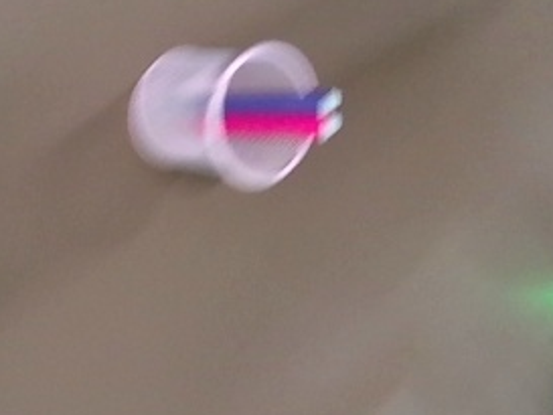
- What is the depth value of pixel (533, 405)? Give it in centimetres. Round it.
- Close to 106 centimetres.
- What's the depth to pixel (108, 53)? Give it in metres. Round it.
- It's about 0.54 metres away.
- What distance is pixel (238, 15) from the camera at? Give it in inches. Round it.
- 24 inches or so.
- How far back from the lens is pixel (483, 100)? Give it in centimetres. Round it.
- Somewhere near 87 centimetres.
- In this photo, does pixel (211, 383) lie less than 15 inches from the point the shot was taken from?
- nope
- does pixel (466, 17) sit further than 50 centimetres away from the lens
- yep
